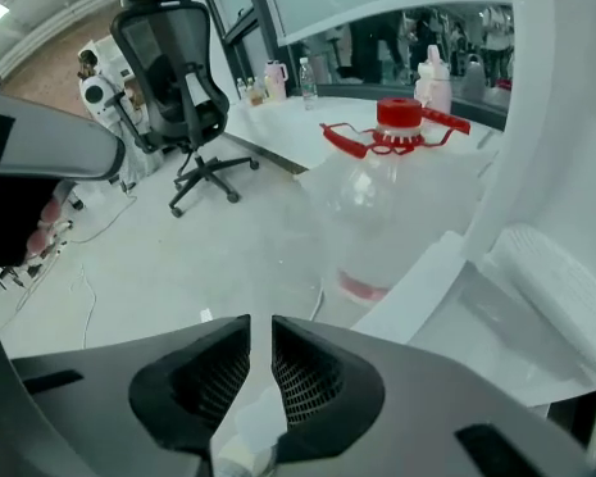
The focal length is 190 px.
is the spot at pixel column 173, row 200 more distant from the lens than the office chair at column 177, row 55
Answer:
yes
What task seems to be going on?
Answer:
Possibly handling a clear container, but it's not certain
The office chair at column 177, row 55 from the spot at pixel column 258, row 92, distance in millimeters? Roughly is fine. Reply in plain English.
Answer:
About 757 mm.
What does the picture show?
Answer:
A wrist-camera view of a gripper's dark jaws in a bright room, with a clear plastic container with a red cap and handles, a black mesh office chair, and bottles on a white surface.
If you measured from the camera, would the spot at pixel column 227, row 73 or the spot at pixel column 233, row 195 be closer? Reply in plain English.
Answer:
The spot at pixel column 233, row 195 is the nearer one.
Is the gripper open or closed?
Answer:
Nearly closed, with a narrow gap
